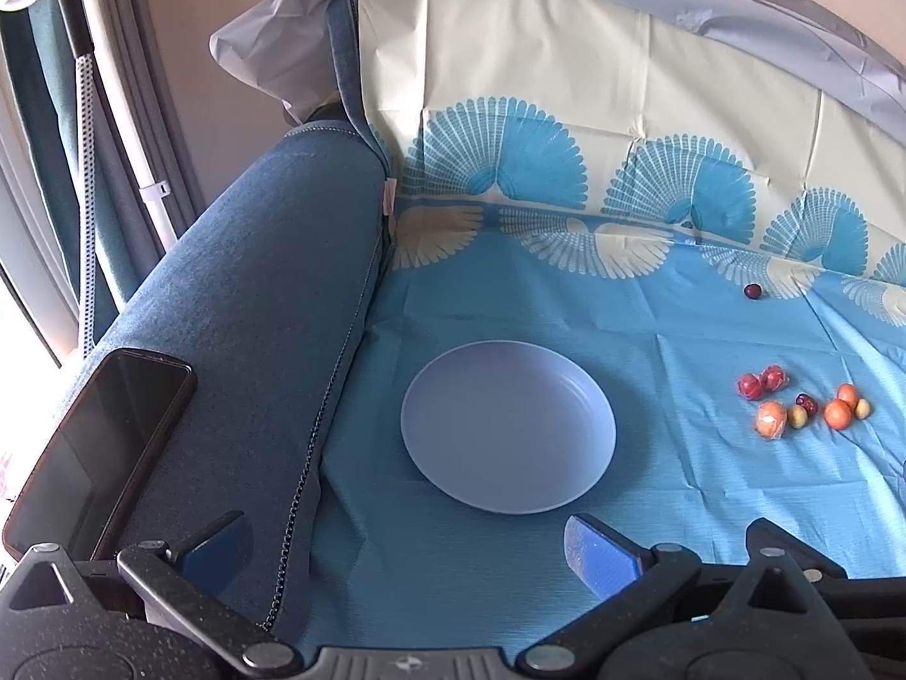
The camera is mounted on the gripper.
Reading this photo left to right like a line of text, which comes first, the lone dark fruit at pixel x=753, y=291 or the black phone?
the black phone
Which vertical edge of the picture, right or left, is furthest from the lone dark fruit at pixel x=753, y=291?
left
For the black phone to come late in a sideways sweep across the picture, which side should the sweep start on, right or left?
right
